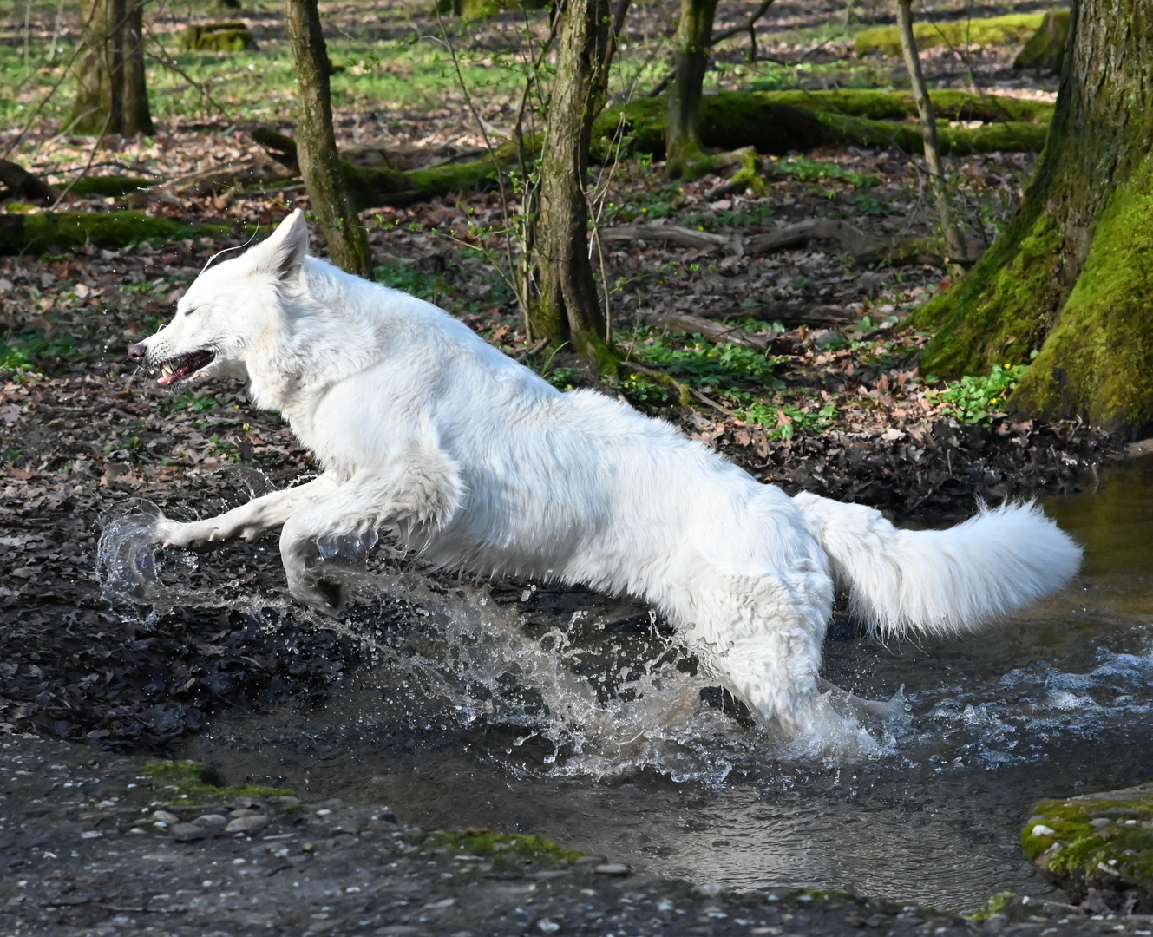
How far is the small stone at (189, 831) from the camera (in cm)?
353.5
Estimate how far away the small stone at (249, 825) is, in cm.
358.2
